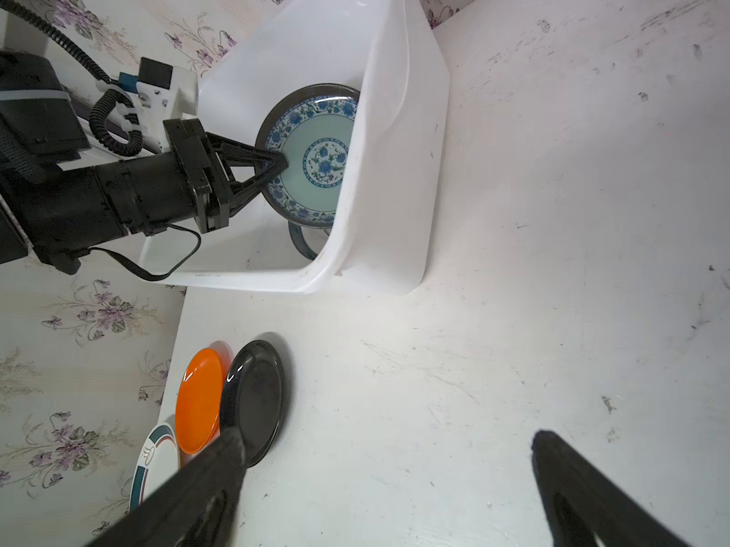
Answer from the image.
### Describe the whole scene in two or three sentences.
A black robotic arm with a gripper is holding a blue floral-patterned plate in a white bin. Other plates, including an orange one and a black one, rest on a scuffed white surface nearby. Behind them is a wall covered in floral wallpaper.

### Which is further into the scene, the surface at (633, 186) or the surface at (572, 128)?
The surface at (572, 128)

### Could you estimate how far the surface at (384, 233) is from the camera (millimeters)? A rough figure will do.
237 millimetres

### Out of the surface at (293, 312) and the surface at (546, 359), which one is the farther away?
The surface at (293, 312)

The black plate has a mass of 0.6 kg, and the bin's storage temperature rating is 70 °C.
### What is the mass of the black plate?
It is 0.6 kg.

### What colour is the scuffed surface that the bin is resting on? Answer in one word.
White

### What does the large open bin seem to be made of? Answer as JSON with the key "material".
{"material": "plastic"}

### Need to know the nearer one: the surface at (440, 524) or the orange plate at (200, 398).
The surface at (440, 524)

